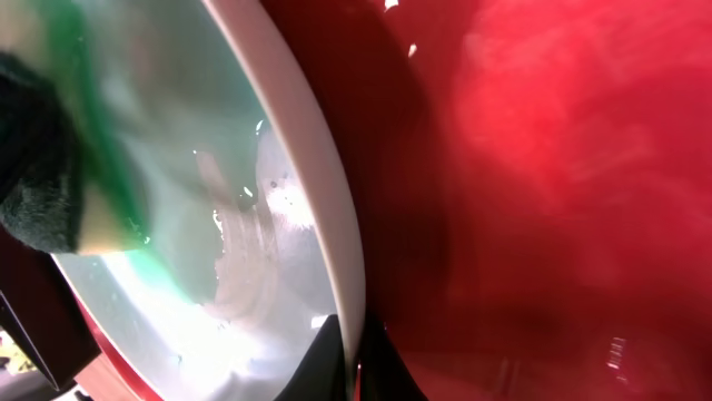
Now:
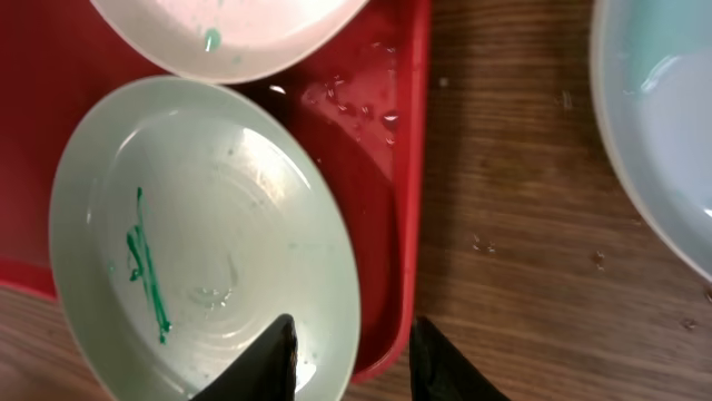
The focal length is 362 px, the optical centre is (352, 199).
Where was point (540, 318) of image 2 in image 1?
out of view
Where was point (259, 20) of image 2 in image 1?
out of view
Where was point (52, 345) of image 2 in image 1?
out of view
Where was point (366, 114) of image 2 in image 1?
out of view
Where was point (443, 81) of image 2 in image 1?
out of view
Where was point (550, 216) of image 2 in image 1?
out of view
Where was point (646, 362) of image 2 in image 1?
out of view
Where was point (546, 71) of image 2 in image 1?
out of view
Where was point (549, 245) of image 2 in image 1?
out of view
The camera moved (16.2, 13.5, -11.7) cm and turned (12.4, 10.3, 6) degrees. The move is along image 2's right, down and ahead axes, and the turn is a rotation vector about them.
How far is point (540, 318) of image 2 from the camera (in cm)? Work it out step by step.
Match in image 1: out of view, so can't triangulate
Depth by eye ≈ 14.2 cm
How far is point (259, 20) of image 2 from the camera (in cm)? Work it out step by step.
Match in image 1: out of view, so can't triangulate
Depth by eye ≈ 14.7 cm
